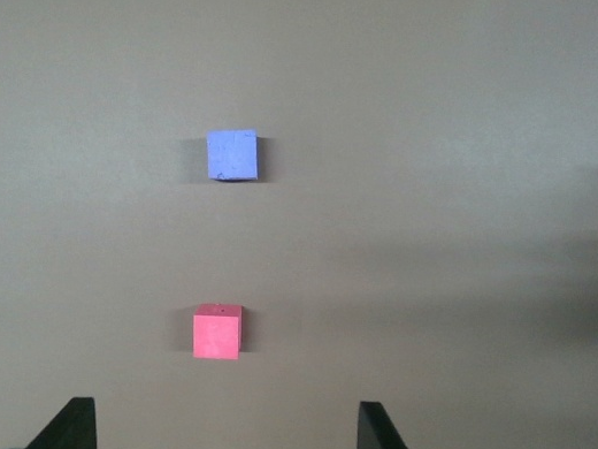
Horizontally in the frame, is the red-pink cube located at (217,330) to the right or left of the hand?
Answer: left
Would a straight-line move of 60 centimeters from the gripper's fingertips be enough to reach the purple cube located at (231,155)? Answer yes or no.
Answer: yes
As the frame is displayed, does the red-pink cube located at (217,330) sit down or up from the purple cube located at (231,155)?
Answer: down
